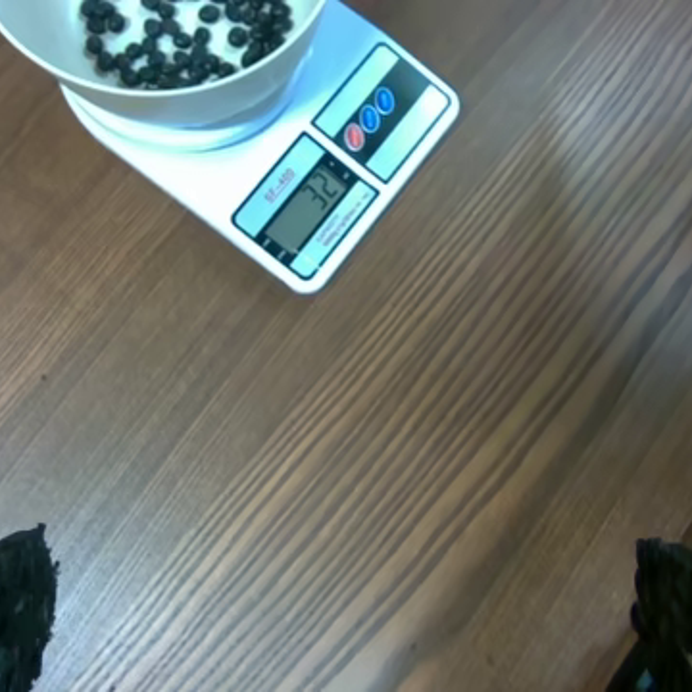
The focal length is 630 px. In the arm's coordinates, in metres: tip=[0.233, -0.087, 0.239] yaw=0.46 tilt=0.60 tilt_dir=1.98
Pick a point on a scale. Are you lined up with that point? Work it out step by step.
Scale: at (289, 175)
Spot straight below the gripper: (340, 474)
Gap right in the picture ≈ -0.030 m
Gap up in the picture ≈ 0.163 m
Picture right, in the arm's axes = (cos(yaw), sin(yaw)) = (cos(0.46), sin(0.46)) = (0.896, 0.444)
Picture up, in the arm's axes = (-sin(yaw), cos(yaw)) = (-0.444, 0.896)
Move = gap right · picture right + gap up · picture up = -0.030 · (0.896, 0.444) + 0.163 · (-0.444, 0.896) = (-0.099, 0.133) m
Target = tip + move = (0.233, -0.087) + (-0.099, 0.133) = (0.134, 0.046) m
Distance to move = √((-0.099)² + 0.133²) = 0.166 m
Lined up (within 0.02 m)? 0.166 ≥ 0.02, so no
